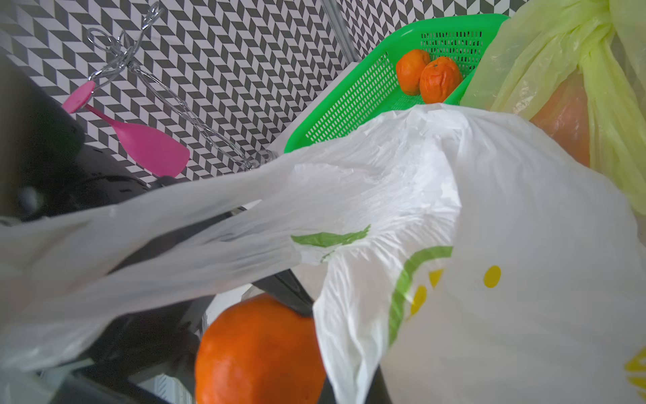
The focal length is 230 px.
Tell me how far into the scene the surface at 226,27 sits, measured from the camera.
Maybe 57.4 cm.

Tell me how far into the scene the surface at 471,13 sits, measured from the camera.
Maybe 41.2 cm.

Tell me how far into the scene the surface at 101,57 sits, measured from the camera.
Maybe 49.6 cm.

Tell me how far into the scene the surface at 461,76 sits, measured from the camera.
Maybe 42.5 cm.

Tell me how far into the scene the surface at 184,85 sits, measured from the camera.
Maybe 57.9 cm.

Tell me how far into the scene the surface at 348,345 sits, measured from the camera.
Maybe 7.5 cm.

